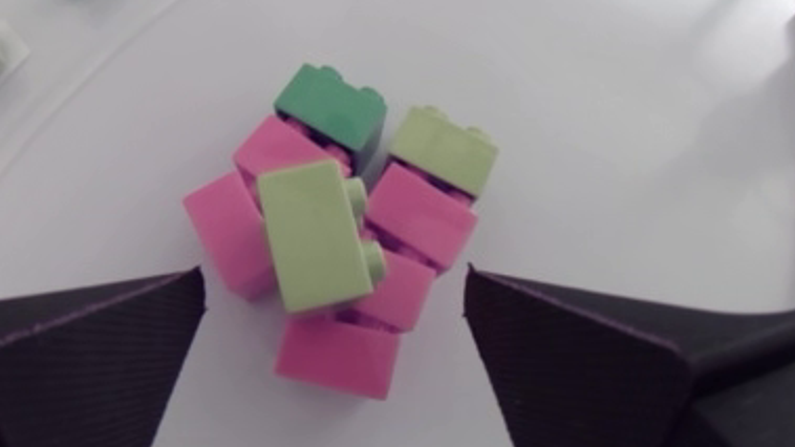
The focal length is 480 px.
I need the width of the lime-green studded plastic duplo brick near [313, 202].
It's about 2.0cm across.

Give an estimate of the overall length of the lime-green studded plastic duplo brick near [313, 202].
It's about 3.1cm long.

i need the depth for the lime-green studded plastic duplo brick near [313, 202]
Maybe 10.4cm.

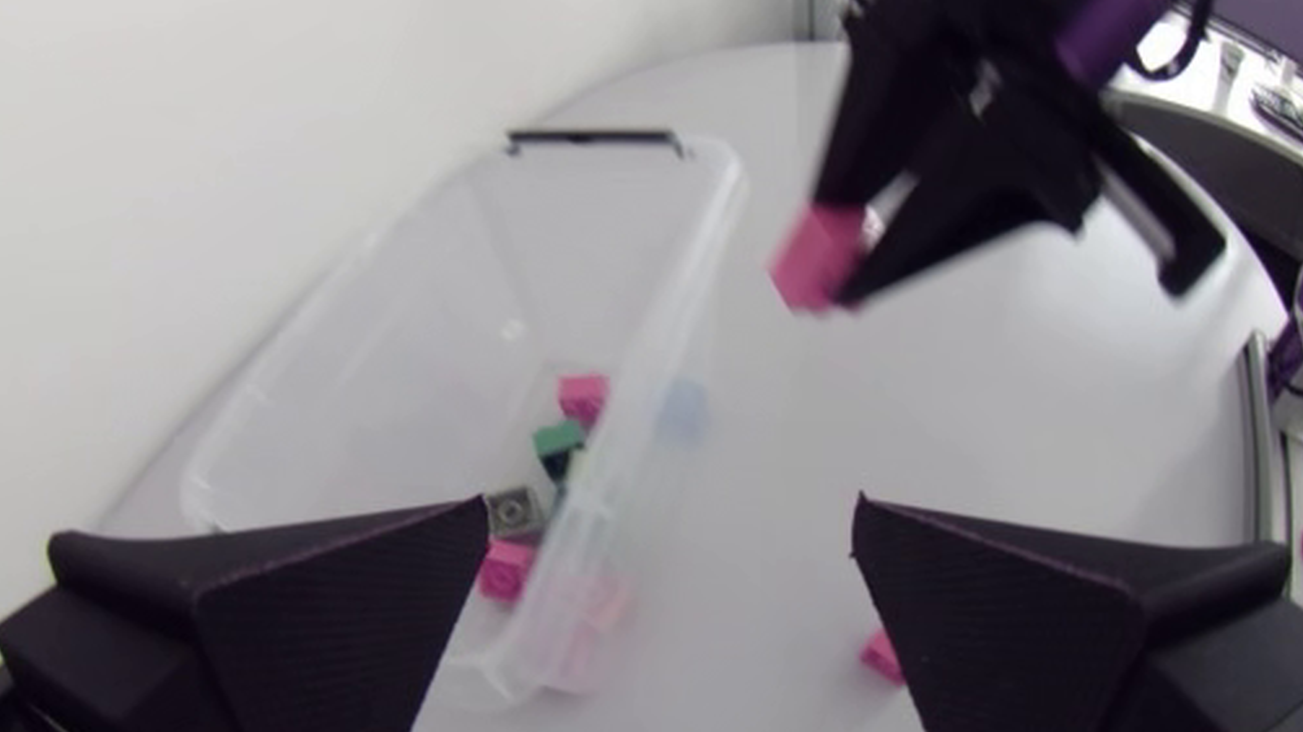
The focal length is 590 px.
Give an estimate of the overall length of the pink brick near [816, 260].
It's about 3.7cm long.

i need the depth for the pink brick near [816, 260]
Maybe 18.1cm.

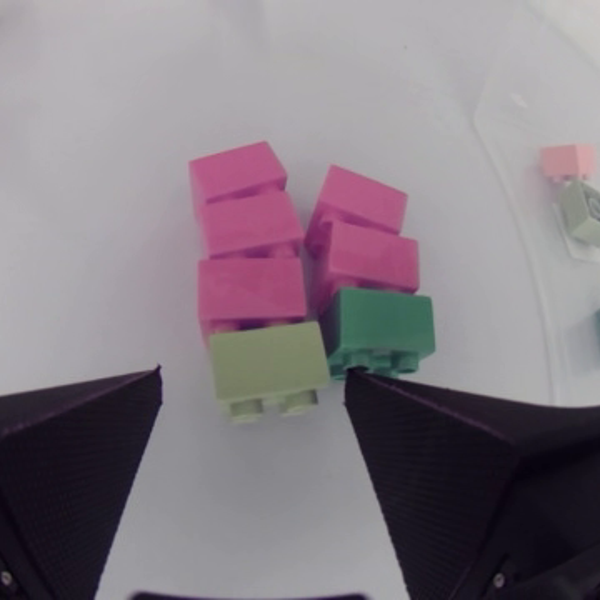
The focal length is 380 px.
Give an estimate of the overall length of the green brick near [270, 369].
It's about 3.1cm long.

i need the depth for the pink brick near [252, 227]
Maybe 12.2cm.

